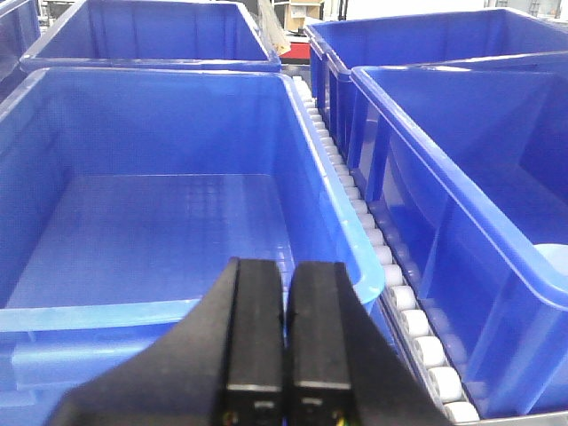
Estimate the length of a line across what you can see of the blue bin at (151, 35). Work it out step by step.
Real size ≈ 33.5 cm
Edge pixels: (43, 35), (262, 35)
Size in pixels = 262 − 43 = 219 px
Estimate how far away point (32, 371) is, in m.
0.23
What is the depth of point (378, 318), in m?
0.49
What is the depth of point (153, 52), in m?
1.01
